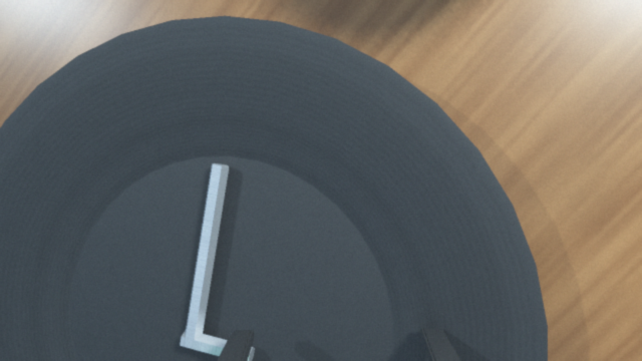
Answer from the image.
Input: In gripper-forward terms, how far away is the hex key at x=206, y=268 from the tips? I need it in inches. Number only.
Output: 0.7
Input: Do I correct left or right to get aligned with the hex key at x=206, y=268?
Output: left
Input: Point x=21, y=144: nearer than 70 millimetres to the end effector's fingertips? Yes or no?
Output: no
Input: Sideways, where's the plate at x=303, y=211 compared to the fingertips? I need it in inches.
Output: 0.5 to the left
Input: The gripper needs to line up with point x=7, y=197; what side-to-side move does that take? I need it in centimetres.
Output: 13.8 to the left
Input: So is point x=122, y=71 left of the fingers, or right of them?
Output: left
